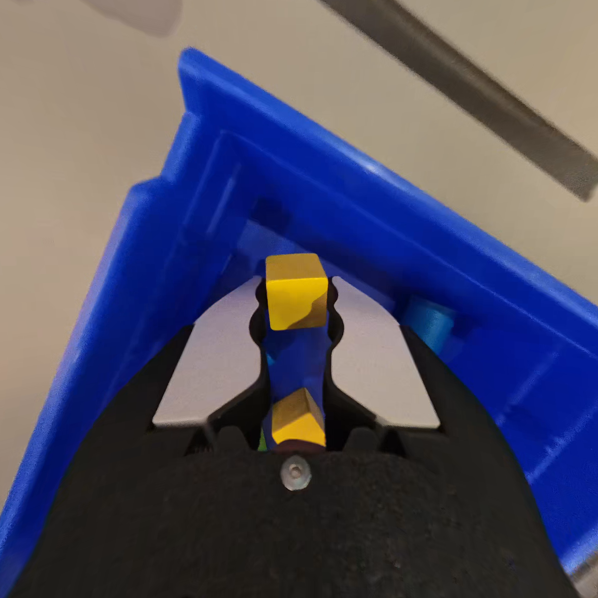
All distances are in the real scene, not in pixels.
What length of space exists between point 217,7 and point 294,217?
12.0 centimetres

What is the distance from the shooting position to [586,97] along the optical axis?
0.158m

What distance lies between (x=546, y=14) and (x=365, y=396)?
0.244 meters

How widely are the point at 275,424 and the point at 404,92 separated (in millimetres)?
227

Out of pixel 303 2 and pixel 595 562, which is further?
pixel 595 562

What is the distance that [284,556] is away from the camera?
0.130 feet

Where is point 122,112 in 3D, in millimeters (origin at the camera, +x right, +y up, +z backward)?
(-105, 111, -149)

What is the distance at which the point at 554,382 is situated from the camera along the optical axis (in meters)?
0.134

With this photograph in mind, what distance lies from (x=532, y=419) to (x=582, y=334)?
6.7 cm

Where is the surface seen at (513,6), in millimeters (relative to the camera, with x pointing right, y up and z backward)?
(124, 170, -145)

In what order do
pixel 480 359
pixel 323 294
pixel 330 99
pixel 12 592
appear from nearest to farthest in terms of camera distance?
pixel 12 592, pixel 323 294, pixel 330 99, pixel 480 359

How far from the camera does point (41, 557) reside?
0.042 m

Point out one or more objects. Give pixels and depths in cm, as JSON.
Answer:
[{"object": "blue plastic bin", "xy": [356, 201], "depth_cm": 9.0}, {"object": "light blue cylinder", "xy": [429, 323], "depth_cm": 15.5}, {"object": "small yellow wooden cube", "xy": [296, 292], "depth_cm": 12.0}]

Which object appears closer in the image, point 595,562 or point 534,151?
point 534,151

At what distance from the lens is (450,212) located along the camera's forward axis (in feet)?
0.237

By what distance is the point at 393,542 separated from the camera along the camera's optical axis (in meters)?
0.041

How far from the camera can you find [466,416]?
0.063m

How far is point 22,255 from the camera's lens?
165 mm
